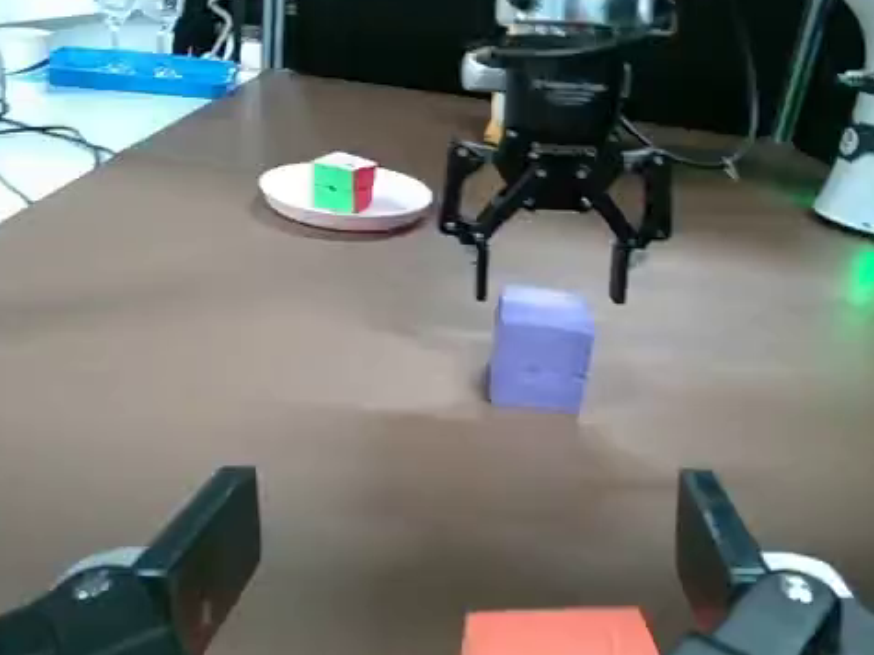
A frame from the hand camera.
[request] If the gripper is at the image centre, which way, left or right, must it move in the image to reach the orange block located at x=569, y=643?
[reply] right
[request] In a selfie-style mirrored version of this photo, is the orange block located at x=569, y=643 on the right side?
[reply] no
